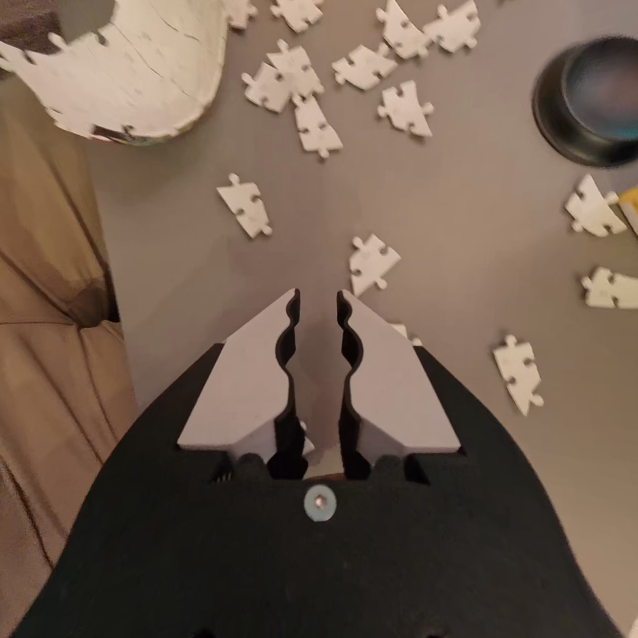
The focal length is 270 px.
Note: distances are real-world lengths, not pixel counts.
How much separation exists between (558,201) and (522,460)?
199 mm

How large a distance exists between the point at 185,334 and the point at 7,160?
0.240 meters

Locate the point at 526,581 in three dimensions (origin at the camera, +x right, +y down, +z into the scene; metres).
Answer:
(0.032, 0.040, 0.041)

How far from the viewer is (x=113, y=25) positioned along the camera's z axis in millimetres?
169

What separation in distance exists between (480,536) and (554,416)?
174 millimetres

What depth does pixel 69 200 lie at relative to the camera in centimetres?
25.1

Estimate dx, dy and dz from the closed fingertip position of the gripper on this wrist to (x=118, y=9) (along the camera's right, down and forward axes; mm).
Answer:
(-125, -177, 13)

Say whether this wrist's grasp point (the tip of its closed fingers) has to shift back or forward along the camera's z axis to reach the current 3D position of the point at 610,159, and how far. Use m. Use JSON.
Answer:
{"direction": "forward", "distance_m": 0.024}

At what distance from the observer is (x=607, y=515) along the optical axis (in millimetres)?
163

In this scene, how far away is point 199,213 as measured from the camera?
184mm

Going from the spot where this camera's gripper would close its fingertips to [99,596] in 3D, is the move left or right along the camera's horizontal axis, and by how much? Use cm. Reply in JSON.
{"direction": "left", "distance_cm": 3.3}

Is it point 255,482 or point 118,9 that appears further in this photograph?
point 118,9

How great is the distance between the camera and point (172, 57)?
17.3 centimetres

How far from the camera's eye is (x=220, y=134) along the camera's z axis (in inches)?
7.39

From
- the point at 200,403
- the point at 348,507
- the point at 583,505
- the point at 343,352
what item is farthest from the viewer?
the point at 583,505

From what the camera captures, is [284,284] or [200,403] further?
[284,284]

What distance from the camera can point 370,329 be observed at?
0.102 meters

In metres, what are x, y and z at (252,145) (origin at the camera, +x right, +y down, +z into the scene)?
(-0.046, -0.121, 0.187)

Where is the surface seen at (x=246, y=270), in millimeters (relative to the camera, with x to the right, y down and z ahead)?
(-49, -32, 180)

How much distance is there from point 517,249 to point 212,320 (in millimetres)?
208

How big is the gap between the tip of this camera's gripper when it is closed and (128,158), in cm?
16.9

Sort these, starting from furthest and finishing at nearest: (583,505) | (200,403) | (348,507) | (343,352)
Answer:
(583,505) → (343,352) → (200,403) → (348,507)

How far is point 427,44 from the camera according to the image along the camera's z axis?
0.622 feet

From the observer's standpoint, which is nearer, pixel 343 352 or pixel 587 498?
pixel 343 352

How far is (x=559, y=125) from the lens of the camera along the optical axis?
0.176m

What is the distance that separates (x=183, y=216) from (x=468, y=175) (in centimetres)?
19.7

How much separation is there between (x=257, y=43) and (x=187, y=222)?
140 mm
